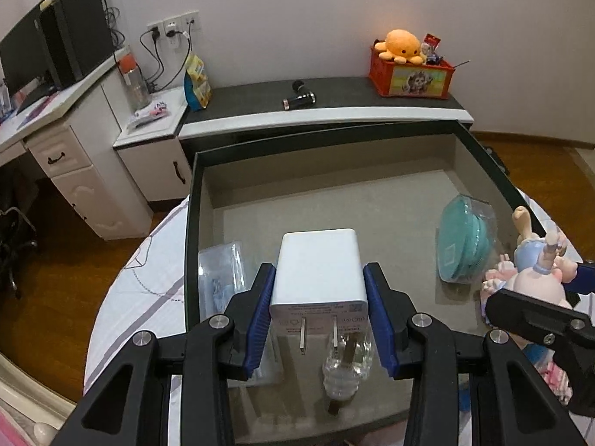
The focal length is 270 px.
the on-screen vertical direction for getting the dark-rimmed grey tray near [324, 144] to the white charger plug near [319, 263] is down
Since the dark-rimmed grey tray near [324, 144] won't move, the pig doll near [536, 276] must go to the left in the image to meet it.
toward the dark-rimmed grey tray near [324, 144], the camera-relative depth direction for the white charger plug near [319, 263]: farther
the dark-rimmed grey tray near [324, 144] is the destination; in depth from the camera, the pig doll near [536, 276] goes farther
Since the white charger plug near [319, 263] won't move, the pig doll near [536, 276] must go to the left in the image to meet it.
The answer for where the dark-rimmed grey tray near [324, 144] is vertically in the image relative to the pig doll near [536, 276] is up.
